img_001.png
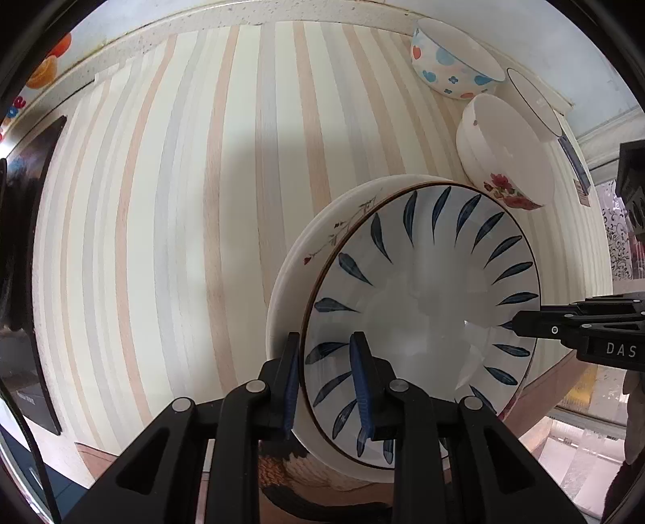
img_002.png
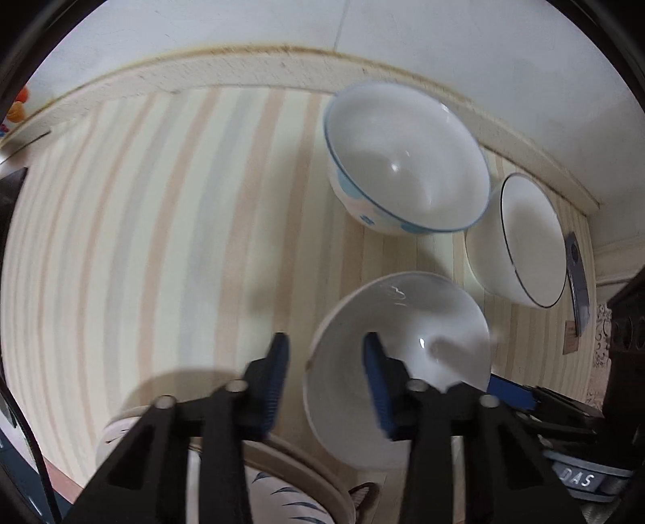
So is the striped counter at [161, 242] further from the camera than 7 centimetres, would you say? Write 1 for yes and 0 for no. 1
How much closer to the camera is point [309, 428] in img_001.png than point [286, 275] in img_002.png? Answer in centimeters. 6 centimetres
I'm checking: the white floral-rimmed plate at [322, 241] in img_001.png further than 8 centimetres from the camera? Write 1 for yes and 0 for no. 1
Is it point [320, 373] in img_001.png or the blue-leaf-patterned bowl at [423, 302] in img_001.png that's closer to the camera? point [320, 373] in img_001.png
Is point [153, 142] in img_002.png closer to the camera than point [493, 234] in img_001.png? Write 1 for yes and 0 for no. 0
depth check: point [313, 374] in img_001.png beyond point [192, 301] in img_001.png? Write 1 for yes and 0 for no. 0
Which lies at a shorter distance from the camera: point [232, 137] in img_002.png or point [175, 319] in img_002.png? point [175, 319] in img_002.png
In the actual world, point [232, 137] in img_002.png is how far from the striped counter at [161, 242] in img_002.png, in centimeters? 11 centimetres
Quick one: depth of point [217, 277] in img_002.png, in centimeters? 16 centimetres
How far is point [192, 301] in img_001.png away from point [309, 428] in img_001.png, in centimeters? 11 centimetres
